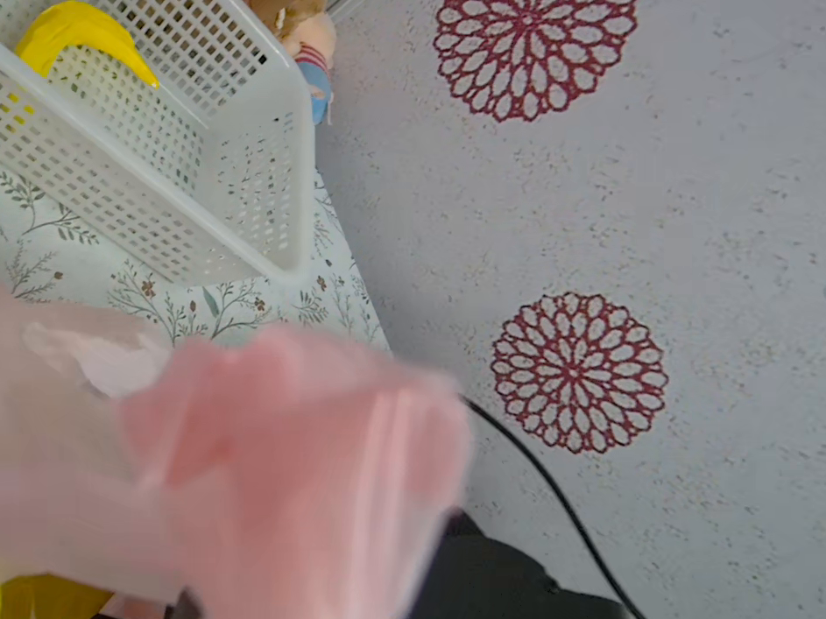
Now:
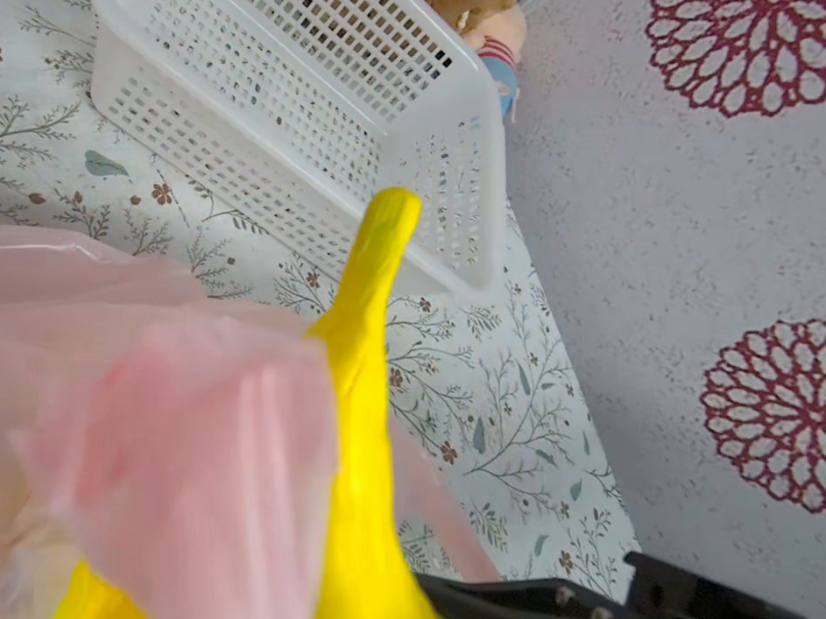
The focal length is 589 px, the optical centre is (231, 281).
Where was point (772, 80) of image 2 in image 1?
[529, 91]
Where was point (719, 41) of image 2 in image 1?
[489, 55]
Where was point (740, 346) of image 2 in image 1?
[517, 318]
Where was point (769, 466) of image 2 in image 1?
[543, 418]
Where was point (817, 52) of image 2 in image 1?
[560, 68]
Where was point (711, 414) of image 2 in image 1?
[499, 379]
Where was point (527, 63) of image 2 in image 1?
[339, 69]
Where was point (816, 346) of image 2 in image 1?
[571, 314]
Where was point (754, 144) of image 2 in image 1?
[519, 145]
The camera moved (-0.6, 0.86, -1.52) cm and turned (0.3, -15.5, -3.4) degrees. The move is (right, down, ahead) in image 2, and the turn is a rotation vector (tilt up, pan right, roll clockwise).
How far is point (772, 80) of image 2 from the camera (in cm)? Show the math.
Match in image 1: (529, 91)
Lens distortion: small, but non-square pixels can throw off triangulation
Depth by eye ≈ 56.8 cm
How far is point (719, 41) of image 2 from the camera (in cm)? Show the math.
Match in image 1: (489, 55)
Lens distortion: small, but non-square pixels can throw off triangulation
Depth by eye ≈ 59.8 cm
